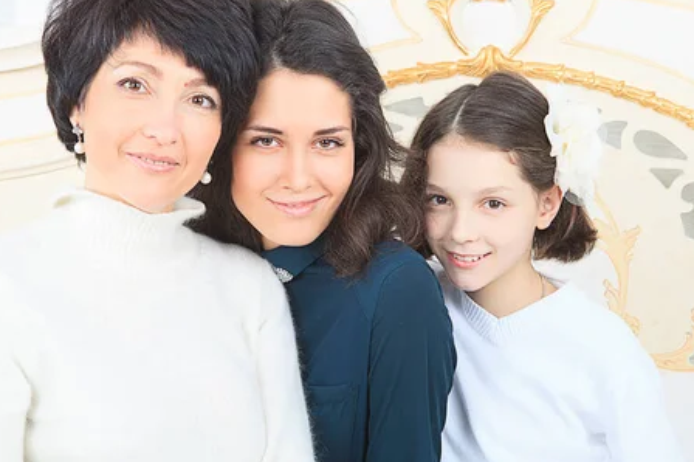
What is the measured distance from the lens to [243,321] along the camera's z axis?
1338mm

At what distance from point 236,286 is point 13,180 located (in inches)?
43.3

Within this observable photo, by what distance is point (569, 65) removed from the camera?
7.03ft

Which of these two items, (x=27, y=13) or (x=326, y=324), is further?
(x=27, y=13)

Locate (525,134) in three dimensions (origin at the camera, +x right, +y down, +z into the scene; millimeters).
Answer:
(262, -142, 1575)

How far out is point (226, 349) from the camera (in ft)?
4.22

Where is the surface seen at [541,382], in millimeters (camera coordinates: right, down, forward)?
(277, 215, 1539)

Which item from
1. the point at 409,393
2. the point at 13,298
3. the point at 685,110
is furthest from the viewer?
the point at 685,110

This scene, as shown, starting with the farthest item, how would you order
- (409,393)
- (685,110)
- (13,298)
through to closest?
(685,110)
(409,393)
(13,298)

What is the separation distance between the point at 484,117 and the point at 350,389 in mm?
453

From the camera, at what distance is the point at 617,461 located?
1.51 metres

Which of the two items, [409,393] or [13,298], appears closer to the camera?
[13,298]

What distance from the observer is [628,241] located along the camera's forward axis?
7.11 feet

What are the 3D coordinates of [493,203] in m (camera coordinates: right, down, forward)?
(0.21, -0.04, 1.56)

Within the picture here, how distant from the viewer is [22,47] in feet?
7.32

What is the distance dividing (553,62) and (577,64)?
0.05 m

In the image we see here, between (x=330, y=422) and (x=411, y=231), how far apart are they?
29 cm

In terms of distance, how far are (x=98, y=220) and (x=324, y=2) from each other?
0.44 metres

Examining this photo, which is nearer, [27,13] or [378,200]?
[378,200]

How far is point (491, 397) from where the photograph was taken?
5.14 feet

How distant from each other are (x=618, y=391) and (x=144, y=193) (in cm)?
72

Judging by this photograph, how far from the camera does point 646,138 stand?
214cm

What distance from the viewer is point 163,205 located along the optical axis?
4.22 ft
